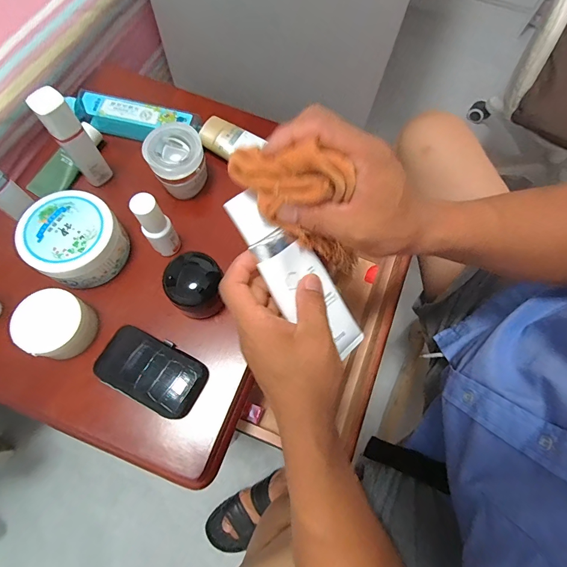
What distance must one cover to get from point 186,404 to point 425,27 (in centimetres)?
159.9

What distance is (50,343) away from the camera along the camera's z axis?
1.119 ft

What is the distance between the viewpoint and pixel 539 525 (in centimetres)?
23.4

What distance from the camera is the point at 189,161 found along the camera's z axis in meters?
0.41

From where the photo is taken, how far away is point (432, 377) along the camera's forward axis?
526 millimetres

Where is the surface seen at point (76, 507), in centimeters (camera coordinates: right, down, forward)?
(-44.0, 47.6, 74.4)

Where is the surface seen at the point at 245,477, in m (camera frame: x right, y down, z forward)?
(-0.084, 0.433, 0.782)

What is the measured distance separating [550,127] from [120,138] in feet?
2.56

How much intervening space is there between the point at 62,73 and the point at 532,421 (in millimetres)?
724

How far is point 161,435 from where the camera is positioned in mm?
372

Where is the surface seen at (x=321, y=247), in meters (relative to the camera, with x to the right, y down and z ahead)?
(0.031, -0.030, 0.292)

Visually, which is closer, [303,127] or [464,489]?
[303,127]

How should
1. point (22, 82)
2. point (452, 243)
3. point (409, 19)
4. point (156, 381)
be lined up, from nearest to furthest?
point (452, 243) < point (156, 381) < point (22, 82) < point (409, 19)

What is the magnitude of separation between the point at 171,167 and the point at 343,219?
0.24 meters

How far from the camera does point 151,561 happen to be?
73.1cm

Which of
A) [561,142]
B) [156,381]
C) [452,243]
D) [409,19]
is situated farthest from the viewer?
[409,19]

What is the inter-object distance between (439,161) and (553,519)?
425 mm

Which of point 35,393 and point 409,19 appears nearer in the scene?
point 35,393

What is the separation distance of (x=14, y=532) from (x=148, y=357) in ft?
2.26

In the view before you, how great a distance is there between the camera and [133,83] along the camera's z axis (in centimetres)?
50.1

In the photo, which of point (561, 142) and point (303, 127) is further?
point (561, 142)

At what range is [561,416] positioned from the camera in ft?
0.86

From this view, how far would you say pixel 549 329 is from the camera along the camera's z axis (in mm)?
320
